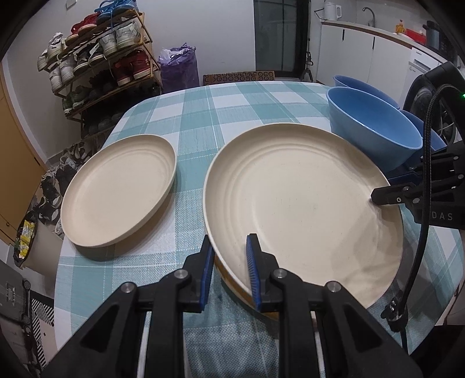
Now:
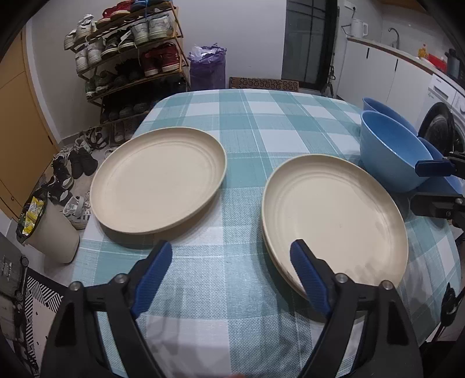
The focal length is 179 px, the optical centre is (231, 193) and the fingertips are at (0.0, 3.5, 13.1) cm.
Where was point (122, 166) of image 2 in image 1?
[88, 182]
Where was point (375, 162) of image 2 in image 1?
[349, 137]
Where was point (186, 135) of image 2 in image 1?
[145, 142]
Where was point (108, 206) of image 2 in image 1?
[77, 222]
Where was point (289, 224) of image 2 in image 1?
[246, 216]
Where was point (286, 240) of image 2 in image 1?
[242, 235]
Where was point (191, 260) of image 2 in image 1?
[146, 268]
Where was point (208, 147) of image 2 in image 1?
[164, 152]
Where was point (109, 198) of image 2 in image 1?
[78, 215]
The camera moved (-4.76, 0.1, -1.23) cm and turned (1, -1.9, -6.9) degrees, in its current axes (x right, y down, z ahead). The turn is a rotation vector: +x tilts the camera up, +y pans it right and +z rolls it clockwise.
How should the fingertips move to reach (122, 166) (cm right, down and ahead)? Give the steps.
Match in image 1: (88, 182)
Lens distortion: too large to triangulate
Depth by eye ≈ 24.1 cm
Right of the camera ≈ -17.1 cm
Down from the camera ≈ -4.2 cm
From the fingertips = (right, down, depth) - fingertips = (-17.1, -4.2, 24.1) - (0.0, 3.5, 13.1) = (-17.1, -7.7, 11.0) cm
Would closing now pinch that exact spot? no
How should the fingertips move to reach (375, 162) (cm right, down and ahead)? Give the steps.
Match in image 1: (349, 137)
Lens distortion: too large to triangulate
Depth by eye ≈ 19.1 cm
Right of the camera ≈ 20.6 cm
Down from the camera ≈ -4.4 cm
From the fingertips = (right, down, depth) - fingertips = (20.6, -4.4, 19.1) - (0.0, 3.5, 13.1) = (20.6, -7.9, 6.0) cm
Would closing now pinch that exact spot? no
